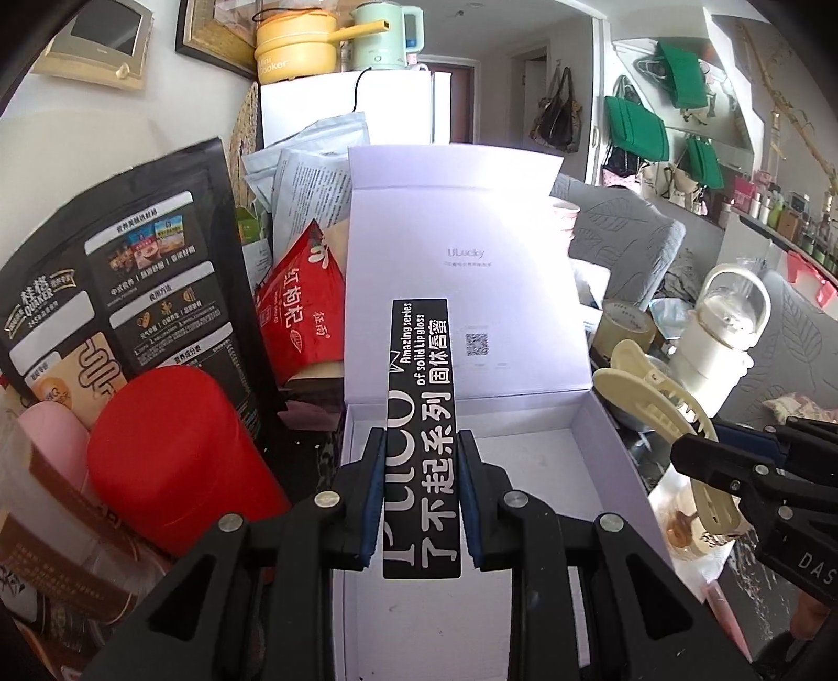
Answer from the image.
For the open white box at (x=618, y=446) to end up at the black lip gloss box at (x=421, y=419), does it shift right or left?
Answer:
Left.
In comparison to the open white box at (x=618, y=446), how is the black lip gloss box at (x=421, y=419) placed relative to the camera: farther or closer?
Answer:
Closer.
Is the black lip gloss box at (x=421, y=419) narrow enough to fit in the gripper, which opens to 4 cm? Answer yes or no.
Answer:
Yes.
